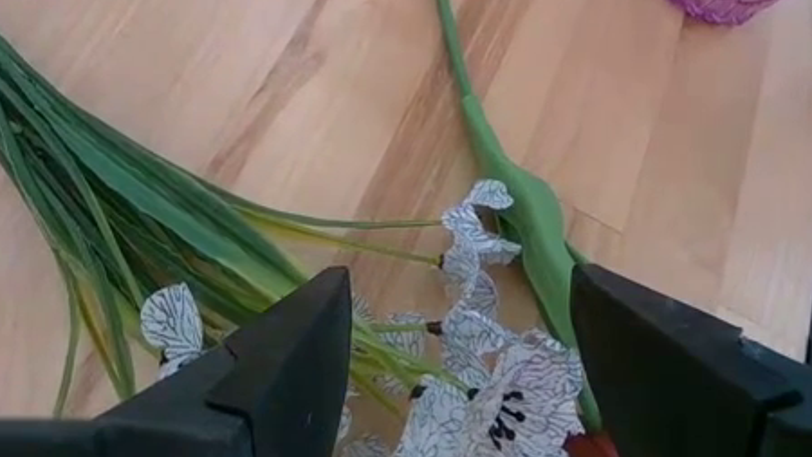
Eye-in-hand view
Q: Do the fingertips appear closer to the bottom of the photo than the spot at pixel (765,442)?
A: no
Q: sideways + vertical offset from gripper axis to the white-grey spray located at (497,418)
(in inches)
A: 0.6 inches right, 2.2 inches down
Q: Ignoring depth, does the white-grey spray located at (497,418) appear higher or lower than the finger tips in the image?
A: lower
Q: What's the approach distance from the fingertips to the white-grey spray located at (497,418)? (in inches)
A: 1.3 inches
